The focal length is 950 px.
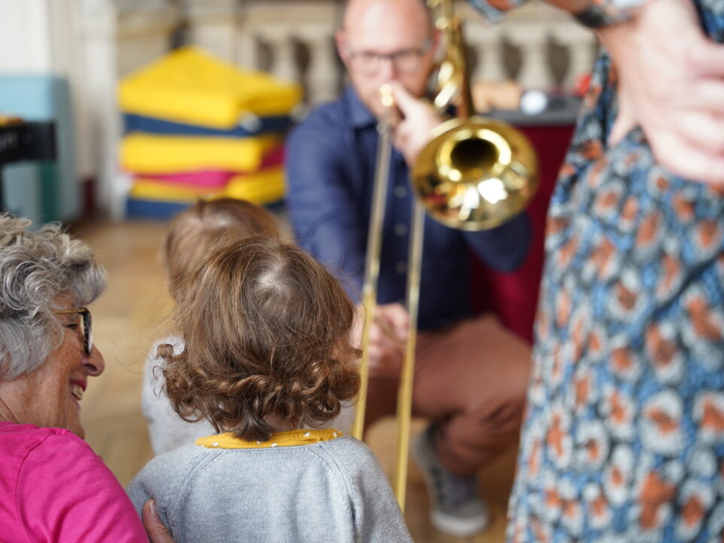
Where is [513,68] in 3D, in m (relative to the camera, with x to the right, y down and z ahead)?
(1.02, -1.37, 6.46)

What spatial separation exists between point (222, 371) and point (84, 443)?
18 centimetres

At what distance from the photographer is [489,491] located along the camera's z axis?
2381 mm

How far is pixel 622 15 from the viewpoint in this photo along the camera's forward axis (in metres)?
0.81

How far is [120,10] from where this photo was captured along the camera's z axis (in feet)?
16.3

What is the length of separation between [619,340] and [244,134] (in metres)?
4.02

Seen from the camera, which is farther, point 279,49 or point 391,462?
point 279,49

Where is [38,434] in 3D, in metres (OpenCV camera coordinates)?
(-0.34, 0.17, 0.99)

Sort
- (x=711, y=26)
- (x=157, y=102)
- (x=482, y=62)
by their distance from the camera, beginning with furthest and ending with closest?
(x=482, y=62), (x=157, y=102), (x=711, y=26)

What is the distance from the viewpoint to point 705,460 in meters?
0.86

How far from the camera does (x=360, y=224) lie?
2196mm

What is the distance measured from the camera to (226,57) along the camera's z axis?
5702mm

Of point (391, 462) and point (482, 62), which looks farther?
point (482, 62)

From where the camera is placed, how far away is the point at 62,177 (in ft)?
14.9

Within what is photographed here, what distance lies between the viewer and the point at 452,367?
2123 millimetres

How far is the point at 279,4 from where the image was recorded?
19.4 ft

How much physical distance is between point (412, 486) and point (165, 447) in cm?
96

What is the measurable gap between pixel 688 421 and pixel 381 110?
55.0 inches

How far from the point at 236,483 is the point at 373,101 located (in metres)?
1.25

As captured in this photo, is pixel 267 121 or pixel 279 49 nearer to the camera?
pixel 267 121

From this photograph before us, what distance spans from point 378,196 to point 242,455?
110cm

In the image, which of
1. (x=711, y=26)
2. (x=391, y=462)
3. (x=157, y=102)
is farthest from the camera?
(x=157, y=102)

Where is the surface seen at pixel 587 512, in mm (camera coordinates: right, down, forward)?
(220, 235, 932)
